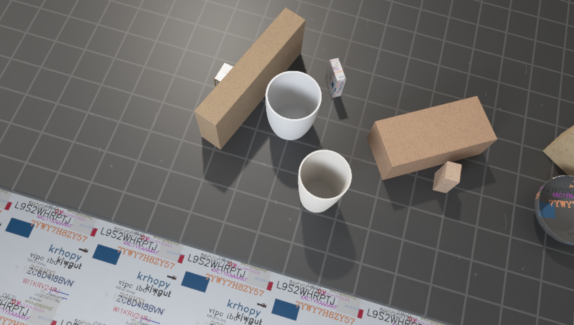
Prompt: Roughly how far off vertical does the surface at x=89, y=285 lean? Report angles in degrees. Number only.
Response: 90

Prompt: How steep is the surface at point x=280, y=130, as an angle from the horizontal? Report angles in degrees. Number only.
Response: 84

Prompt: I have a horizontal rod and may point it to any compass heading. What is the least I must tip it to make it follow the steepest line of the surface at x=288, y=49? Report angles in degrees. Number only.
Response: 90

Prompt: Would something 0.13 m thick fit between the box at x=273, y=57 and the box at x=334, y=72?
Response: No.

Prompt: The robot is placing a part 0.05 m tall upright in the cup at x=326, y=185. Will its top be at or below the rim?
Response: Yes.

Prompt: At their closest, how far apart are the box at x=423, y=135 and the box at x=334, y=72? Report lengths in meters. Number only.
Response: 0.09

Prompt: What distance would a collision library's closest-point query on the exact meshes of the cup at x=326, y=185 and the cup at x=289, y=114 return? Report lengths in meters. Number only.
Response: 0.06

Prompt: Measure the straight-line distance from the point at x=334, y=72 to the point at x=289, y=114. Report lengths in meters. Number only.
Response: 0.10

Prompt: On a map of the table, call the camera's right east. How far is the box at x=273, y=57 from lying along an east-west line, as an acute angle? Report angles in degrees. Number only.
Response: 55

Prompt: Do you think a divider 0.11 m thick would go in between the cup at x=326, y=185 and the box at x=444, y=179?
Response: Yes.

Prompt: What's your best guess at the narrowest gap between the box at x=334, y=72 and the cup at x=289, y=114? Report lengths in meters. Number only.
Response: 0.05

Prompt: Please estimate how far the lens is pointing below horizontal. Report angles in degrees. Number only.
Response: 70

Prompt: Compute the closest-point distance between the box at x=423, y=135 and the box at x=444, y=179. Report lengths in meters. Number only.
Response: 0.01

